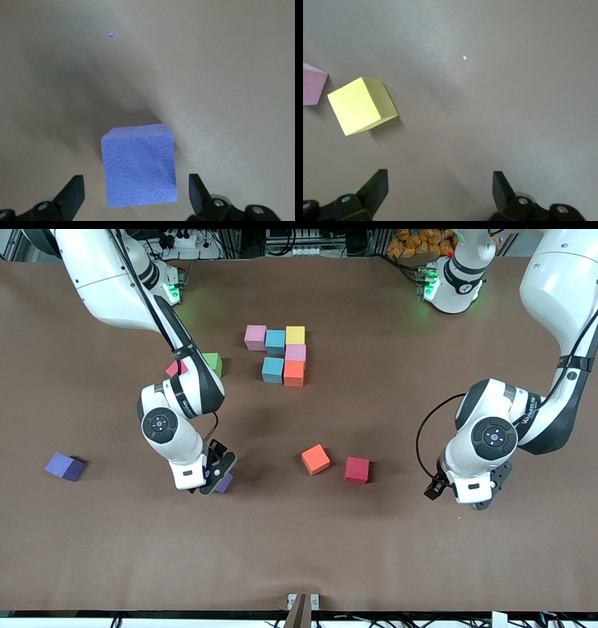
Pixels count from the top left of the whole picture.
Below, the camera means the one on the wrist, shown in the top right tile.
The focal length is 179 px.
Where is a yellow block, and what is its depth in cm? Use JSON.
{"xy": [360, 105], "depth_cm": 24.3}
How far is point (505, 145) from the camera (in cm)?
28.5
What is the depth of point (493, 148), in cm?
28.7
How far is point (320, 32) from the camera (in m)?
0.301
